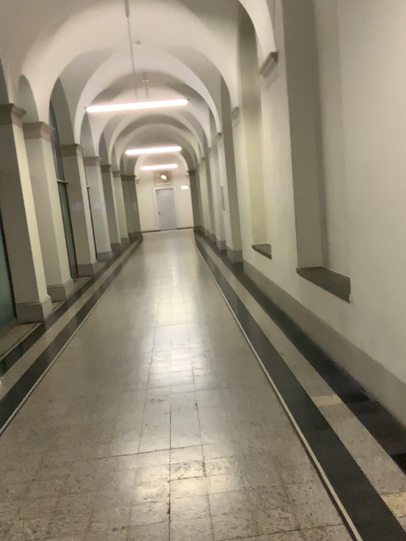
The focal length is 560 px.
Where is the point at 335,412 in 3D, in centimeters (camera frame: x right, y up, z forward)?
(90, -96, 374)

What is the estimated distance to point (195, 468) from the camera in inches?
125

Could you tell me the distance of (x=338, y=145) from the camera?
4.32 meters

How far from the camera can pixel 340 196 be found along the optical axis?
4342 millimetres

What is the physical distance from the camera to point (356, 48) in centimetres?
368

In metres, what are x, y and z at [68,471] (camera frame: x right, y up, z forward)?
(-0.80, -1.19, 3.31)

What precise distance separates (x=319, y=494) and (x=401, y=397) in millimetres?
1068

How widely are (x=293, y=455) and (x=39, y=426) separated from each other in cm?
191

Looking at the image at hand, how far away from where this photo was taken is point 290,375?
4.65 m

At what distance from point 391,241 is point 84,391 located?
2.78m

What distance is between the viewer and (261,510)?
2.68 meters

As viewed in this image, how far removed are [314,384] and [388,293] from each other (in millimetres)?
1183

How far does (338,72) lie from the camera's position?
164 inches

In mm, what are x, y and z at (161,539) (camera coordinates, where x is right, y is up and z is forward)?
(-191, -1232, 2528)

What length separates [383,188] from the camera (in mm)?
3443

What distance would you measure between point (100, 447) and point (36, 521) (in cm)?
83

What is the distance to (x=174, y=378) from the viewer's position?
189 inches

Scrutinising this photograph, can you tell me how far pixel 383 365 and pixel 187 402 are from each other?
1.47 m
